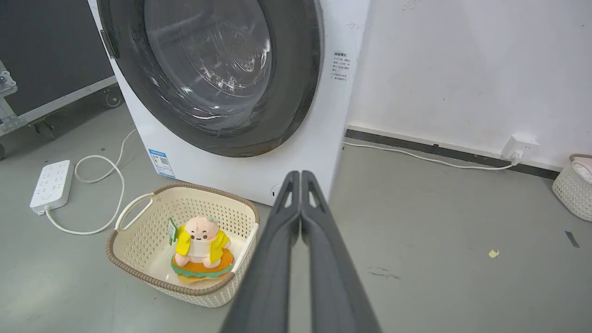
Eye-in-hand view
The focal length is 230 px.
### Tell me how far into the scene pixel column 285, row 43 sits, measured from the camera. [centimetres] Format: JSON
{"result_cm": 38.0}

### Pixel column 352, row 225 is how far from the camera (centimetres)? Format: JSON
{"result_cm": 71.4}

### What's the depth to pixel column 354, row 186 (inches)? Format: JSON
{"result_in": 33.4}

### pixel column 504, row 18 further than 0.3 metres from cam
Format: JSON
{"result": true}

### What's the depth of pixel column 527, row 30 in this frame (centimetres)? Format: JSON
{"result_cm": 66.9}

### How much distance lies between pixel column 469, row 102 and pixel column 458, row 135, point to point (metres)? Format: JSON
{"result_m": 0.143}

